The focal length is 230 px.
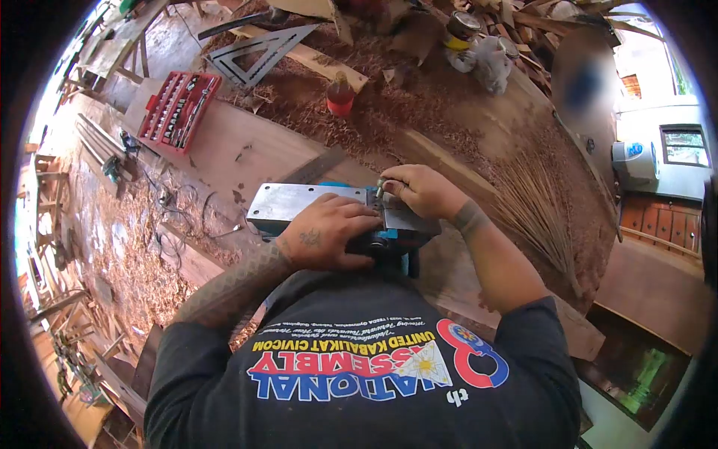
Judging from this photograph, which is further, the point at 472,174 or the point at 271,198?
the point at 472,174

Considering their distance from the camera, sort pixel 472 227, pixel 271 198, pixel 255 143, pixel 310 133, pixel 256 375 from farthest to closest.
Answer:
pixel 310 133 → pixel 255 143 → pixel 271 198 → pixel 472 227 → pixel 256 375

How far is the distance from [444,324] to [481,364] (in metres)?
0.075

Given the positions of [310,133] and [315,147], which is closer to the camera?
[315,147]

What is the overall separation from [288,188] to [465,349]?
408 mm

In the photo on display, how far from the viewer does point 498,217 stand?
0.688 metres

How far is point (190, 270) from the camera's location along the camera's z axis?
128.2 centimetres

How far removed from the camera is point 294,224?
33.8cm

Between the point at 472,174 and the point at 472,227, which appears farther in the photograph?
the point at 472,174

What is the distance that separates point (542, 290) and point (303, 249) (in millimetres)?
394

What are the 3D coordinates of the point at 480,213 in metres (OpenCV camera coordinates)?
(0.190, -0.030, 0.359)

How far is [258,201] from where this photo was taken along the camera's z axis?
401mm

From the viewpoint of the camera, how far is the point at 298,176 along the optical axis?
529mm

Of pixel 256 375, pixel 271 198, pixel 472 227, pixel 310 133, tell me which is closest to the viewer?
pixel 256 375

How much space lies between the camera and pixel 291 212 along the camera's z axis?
1.289 ft

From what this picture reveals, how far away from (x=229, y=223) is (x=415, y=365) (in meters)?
1.530

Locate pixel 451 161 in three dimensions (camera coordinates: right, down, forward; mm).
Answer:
(258, -214, 662)

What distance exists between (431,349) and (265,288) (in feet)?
0.835

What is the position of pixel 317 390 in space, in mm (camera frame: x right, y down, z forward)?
(-44, 137, 161)

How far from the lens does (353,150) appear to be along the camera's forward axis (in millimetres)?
615

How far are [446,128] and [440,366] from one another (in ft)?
2.202

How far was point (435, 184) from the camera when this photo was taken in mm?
359

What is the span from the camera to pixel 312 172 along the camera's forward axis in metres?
0.530
